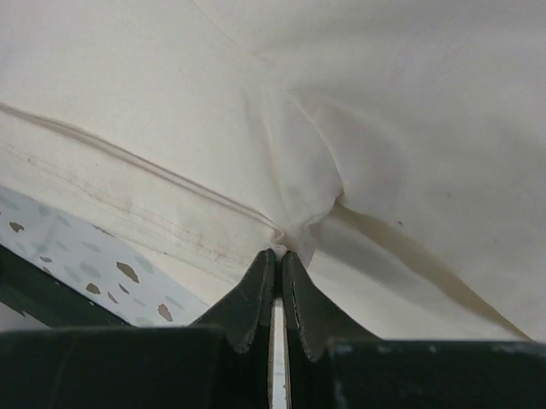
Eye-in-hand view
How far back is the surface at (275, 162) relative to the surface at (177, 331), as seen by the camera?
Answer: 0.101 metres
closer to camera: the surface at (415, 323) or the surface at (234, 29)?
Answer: the surface at (234, 29)
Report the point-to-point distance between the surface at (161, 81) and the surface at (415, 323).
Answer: 0.135 metres
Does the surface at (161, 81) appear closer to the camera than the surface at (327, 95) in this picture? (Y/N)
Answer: N
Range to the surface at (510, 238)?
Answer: 0.123 metres
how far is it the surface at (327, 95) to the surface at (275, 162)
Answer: 0.029 metres
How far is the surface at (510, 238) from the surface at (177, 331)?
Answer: 0.122 metres
